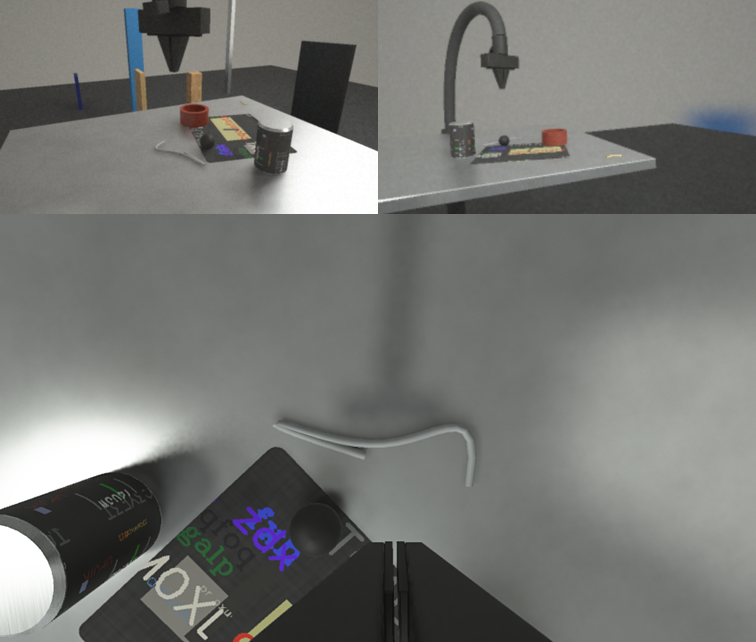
- Please tell me the depth of the can located at (71, 546) as seen from the camera. No need to be exact.
- From the viewpoint of this photo, the can located at (71, 546) is 25 cm away.
- Please tell me the depth of the spot at (353, 296) as seen from the camera. No need to be exact.
- The range from the camera to the spot at (353, 296) is 32 cm.
- Which is closer to where the photo was taken from, the spot at (42, 466) or the spot at (36, 505)?
- Of the spot at (42, 466) and the spot at (36, 505), the shallower in depth is the spot at (36, 505).
- Report the depth value at the spot at (722, 530). No need to be exact.
- The distance between the lens and the spot at (722, 530) is 33 cm.
